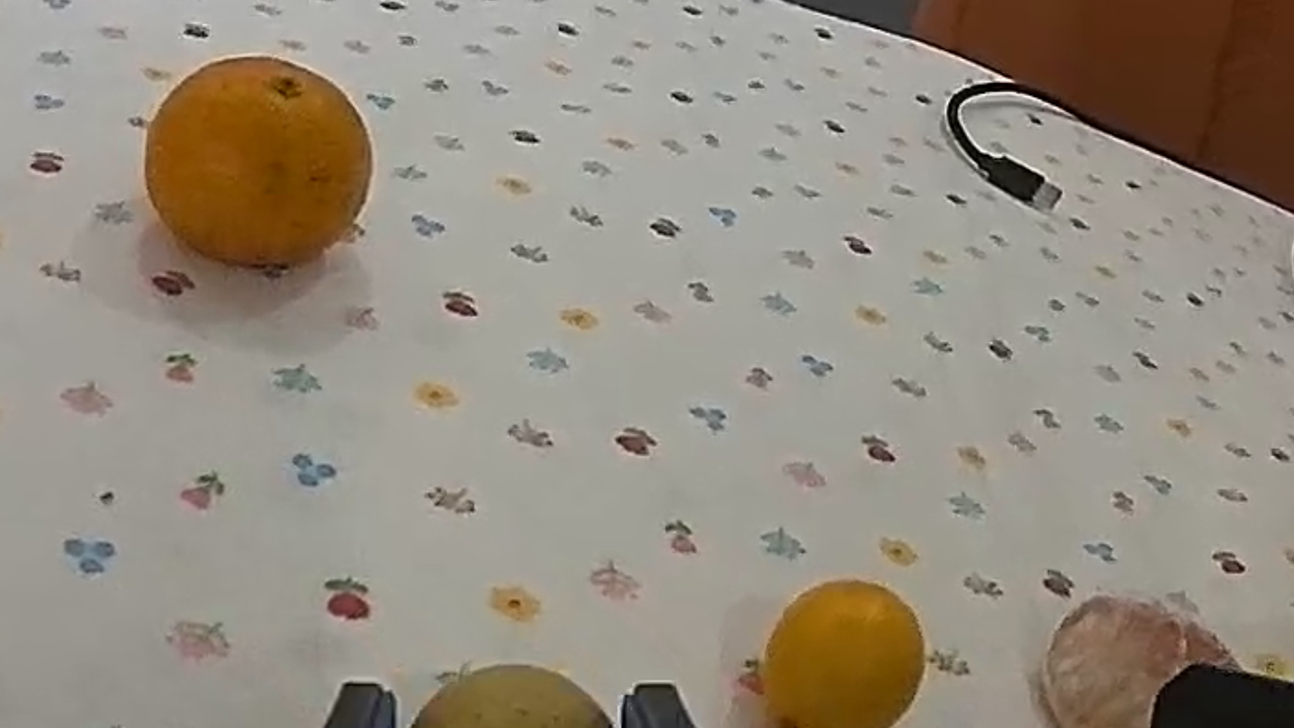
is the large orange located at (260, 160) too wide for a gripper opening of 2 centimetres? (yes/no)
yes
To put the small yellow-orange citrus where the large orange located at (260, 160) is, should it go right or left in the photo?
left
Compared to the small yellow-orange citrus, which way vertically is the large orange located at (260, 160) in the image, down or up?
up
